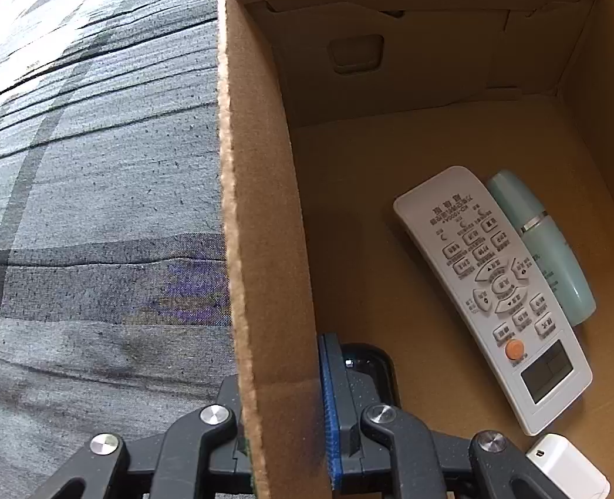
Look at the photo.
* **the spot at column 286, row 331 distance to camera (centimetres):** 8.5
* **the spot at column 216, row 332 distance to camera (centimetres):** 17.3
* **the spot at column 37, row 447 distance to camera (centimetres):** 14.8
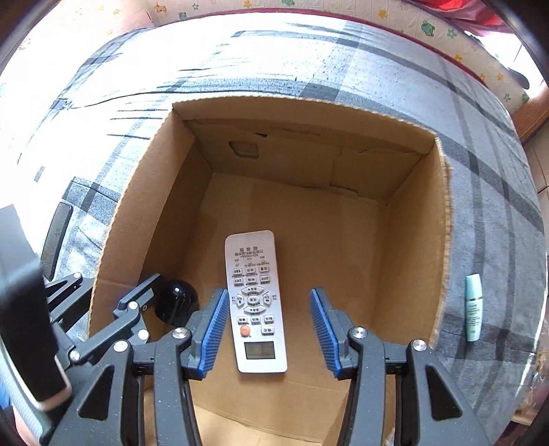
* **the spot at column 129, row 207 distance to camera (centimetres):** 13.1
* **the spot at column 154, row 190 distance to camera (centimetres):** 14.9
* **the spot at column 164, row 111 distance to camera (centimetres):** 30.8
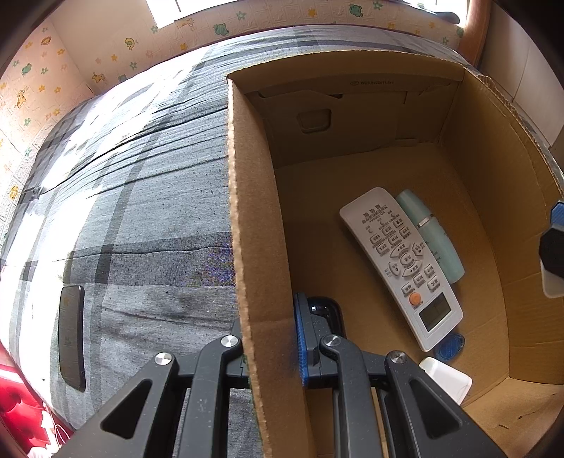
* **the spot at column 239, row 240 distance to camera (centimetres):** 7.3
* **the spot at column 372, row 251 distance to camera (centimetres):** 14.7
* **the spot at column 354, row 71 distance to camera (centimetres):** 11.8
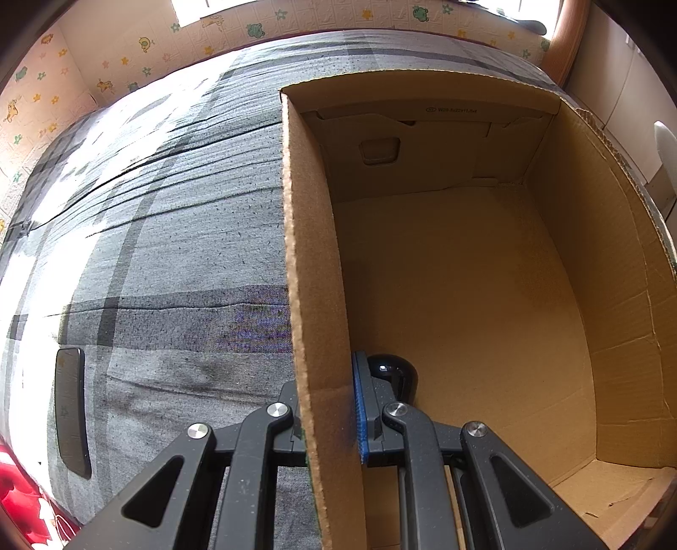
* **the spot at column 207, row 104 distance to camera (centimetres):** 36.2
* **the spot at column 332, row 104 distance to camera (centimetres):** 12.5
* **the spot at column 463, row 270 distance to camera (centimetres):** 17.9
